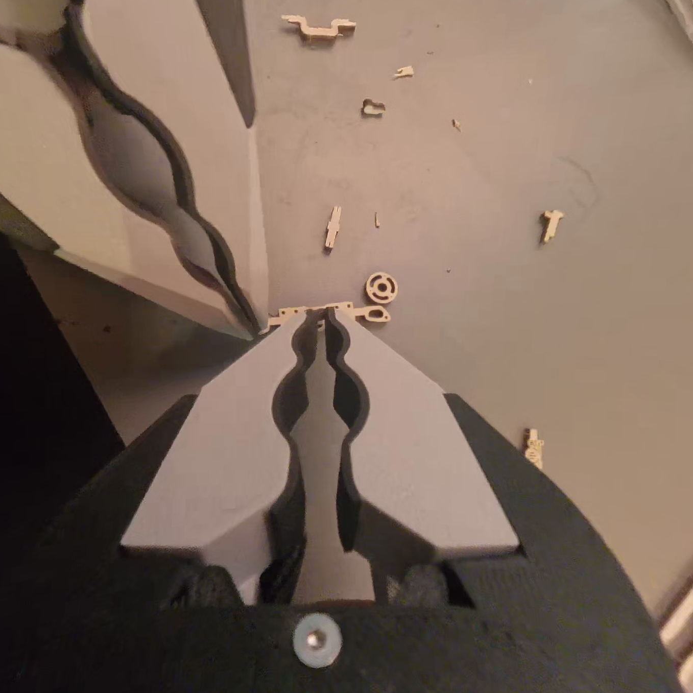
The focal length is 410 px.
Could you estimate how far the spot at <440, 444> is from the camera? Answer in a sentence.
The range from the camera to the spot at <440, 444> is 8.3 cm.

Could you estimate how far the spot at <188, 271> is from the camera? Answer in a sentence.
The estimated depth of the spot at <188, 271> from the camera is 11.5 cm.

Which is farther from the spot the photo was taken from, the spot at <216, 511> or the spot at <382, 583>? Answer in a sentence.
Between the spot at <216, 511> and the spot at <382, 583>, the more distant from the lens is the spot at <382, 583>.

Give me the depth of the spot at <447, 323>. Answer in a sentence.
The range from the camera to the spot at <447, 323> is 17.1 cm.

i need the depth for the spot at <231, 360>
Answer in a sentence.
In camera coordinates, the spot at <231, 360> has a depth of 15.0 cm.

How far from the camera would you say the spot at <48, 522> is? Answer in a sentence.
The spot at <48, 522> is at a depth of 12.8 cm.

